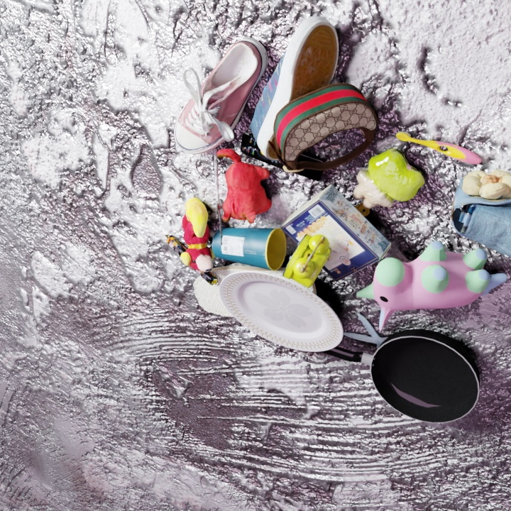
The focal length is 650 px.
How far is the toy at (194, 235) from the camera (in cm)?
121.6
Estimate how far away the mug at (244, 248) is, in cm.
119.6
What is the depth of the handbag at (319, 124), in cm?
100.0
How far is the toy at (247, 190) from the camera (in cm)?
111.6
